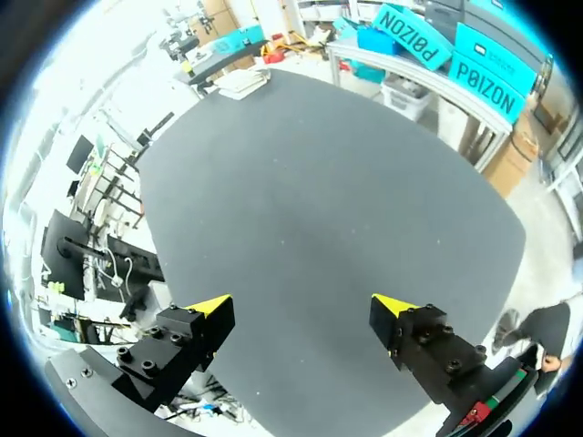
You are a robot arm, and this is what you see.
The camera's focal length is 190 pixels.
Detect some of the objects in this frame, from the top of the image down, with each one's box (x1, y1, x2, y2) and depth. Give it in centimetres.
blue plastic bin: [350, 60, 386, 84]; 148.8 cm
white paper stack: [214, 69, 268, 100]; 50.4 cm
gray metal workbench: [138, 70, 525, 437]; 34.8 cm

